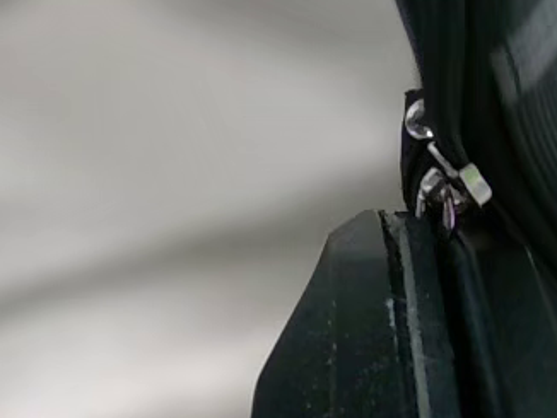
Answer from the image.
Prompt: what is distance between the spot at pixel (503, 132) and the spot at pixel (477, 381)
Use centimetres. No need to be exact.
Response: 3

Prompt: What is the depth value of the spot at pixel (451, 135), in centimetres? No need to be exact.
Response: 8

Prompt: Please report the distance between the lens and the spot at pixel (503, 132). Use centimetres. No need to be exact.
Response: 8

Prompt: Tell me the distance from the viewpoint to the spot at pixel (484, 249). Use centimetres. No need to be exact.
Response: 7

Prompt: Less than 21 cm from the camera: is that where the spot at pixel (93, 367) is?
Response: yes

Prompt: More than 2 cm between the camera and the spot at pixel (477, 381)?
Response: yes

